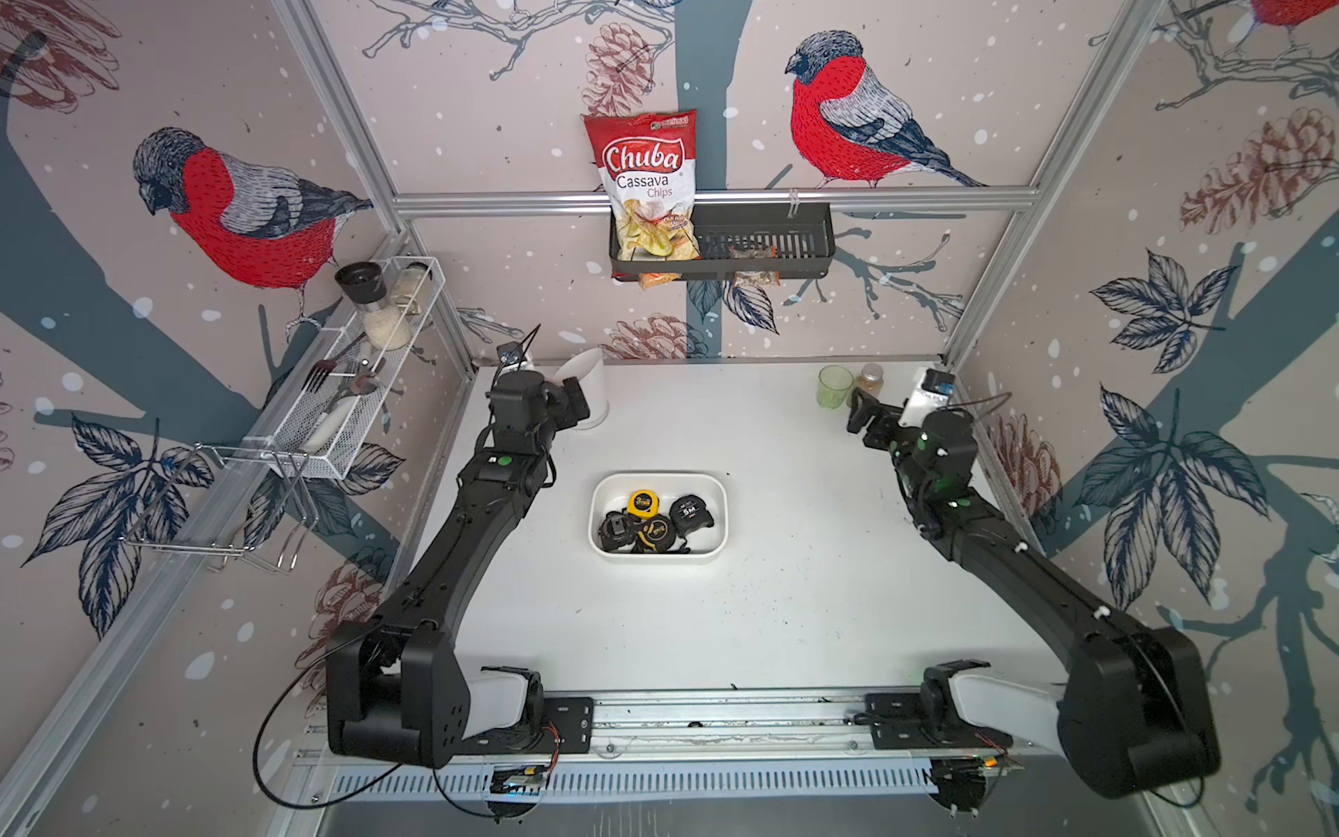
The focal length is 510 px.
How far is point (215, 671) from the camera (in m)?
0.607
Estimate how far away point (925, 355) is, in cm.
128.6
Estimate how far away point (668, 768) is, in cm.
71.8
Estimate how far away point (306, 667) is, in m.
0.380
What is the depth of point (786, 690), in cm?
78.3
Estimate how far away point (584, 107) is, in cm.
86.1
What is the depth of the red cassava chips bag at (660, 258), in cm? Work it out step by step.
Physical size ≈ 13.9 cm
Edges: (620, 259), (699, 256)
Apparent size = √((699 - 620)² + (259 - 256)²) = 79 px
Distance from the camera = focal length × physical size / apparent size = 510 × 13.9 / 79 = 89.7 cm
